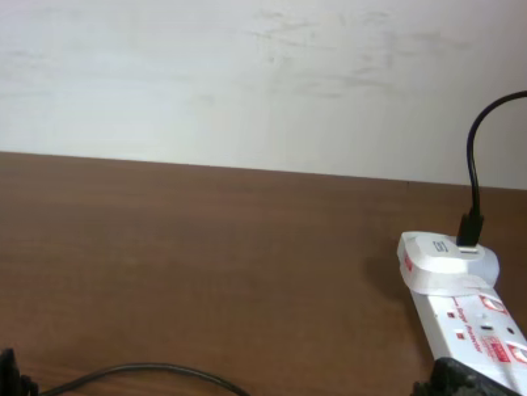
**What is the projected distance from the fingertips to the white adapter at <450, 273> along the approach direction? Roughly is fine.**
approximately 22 centimetres

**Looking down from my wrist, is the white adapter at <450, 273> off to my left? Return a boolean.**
false

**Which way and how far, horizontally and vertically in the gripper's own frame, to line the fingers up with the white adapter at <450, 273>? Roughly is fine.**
right 18 centimetres and down 11 centimetres

